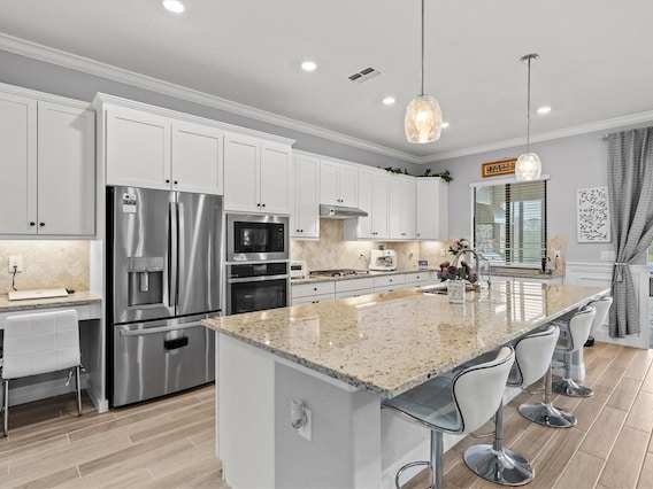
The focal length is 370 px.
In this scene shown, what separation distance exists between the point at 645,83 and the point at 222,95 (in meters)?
4.26

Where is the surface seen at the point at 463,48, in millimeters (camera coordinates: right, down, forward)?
(1112, -1585, 2982)

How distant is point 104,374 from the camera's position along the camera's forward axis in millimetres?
2913

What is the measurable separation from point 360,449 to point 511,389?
2.26 metres

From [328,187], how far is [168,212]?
2244mm

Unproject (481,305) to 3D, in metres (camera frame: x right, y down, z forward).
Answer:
(1.04, 0.41, 2.47)

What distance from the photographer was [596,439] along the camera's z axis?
2461 mm

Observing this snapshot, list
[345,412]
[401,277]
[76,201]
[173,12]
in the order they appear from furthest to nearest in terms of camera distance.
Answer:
[401,277]
[76,201]
[173,12]
[345,412]

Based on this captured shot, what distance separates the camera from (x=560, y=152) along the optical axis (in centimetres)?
514

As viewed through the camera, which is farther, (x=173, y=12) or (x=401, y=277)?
(x=401, y=277)

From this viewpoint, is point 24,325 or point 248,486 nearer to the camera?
point 248,486

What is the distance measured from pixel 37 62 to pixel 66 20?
67 cm

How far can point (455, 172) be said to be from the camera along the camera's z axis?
6.30 metres

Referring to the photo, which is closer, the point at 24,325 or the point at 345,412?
the point at 345,412

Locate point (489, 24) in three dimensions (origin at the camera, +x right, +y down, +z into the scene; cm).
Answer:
(117, -159, 266)

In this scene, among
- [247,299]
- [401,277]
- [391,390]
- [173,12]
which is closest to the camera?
[391,390]

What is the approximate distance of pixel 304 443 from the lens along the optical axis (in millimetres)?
1460

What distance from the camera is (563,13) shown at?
8.26 feet

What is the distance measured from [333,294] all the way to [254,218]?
1.44 metres

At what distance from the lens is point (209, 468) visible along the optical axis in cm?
217

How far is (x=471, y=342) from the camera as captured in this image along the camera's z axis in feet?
5.14

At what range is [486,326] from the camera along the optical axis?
1869mm

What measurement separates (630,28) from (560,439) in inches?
117
